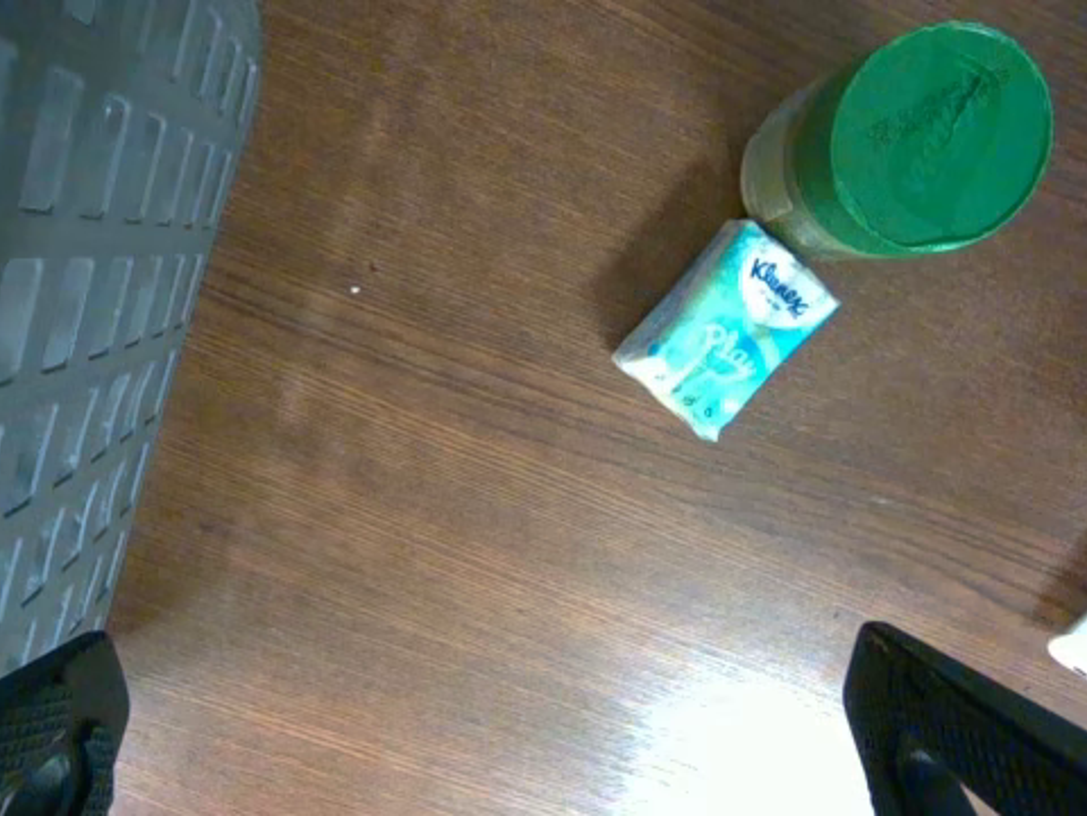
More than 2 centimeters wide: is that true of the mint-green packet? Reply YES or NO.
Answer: YES
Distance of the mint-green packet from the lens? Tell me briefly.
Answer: Around 28 centimeters.
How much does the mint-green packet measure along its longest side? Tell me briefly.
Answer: around 7 centimeters
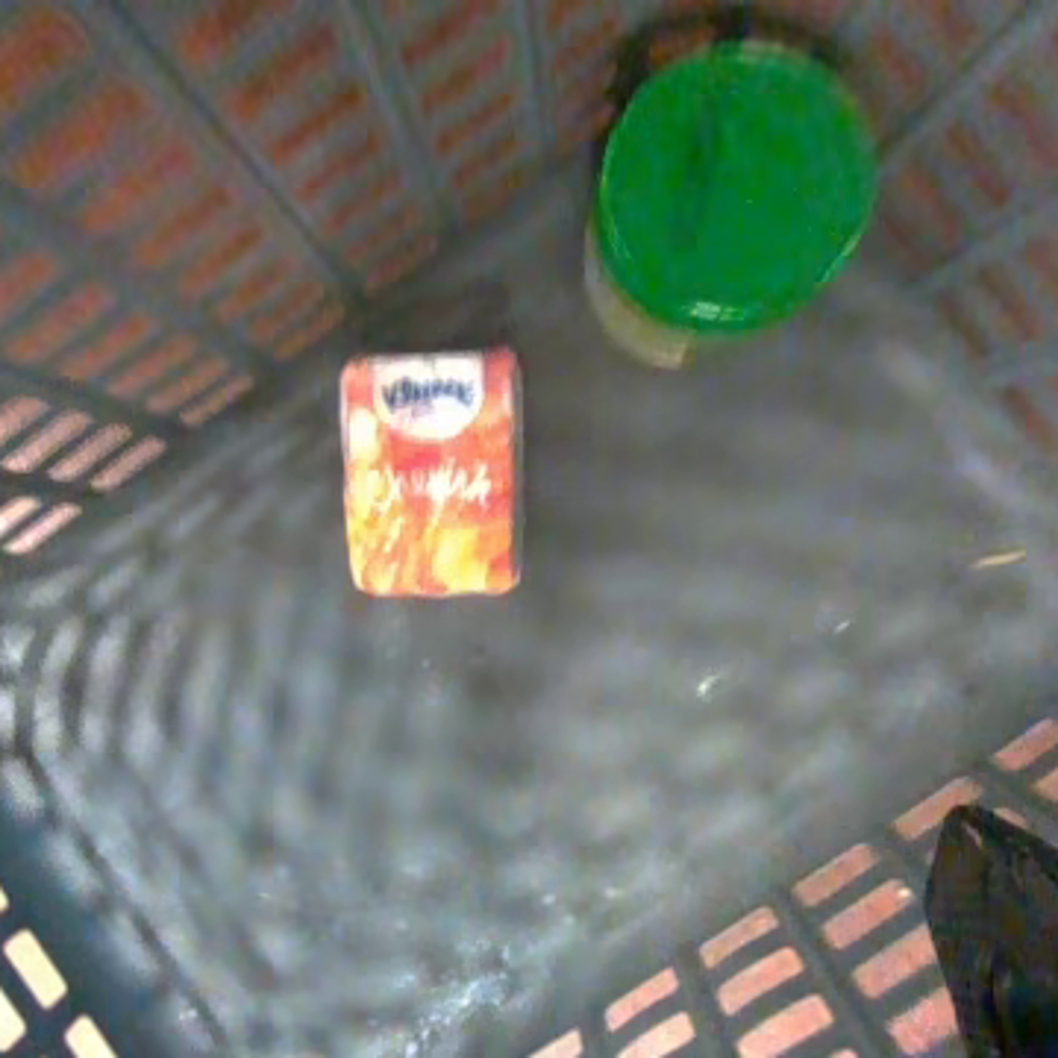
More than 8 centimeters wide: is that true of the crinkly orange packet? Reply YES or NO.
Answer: NO
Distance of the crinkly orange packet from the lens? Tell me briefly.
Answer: Around 30 centimeters.
